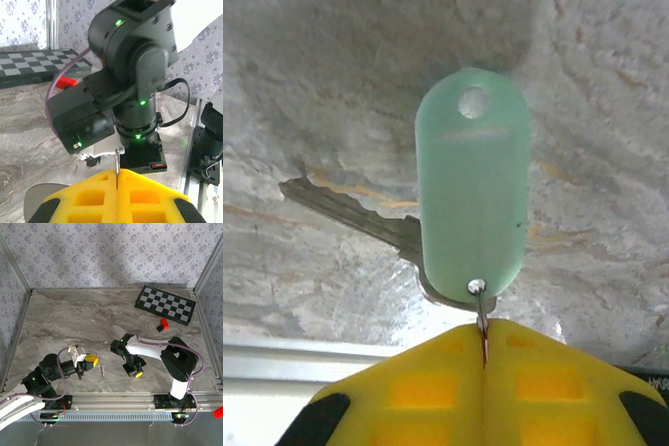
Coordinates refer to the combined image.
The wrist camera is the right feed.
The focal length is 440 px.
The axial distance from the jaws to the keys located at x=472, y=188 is 0.009m.
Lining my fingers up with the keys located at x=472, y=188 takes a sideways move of 0.002m left.
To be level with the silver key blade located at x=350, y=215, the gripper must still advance 0.022m.
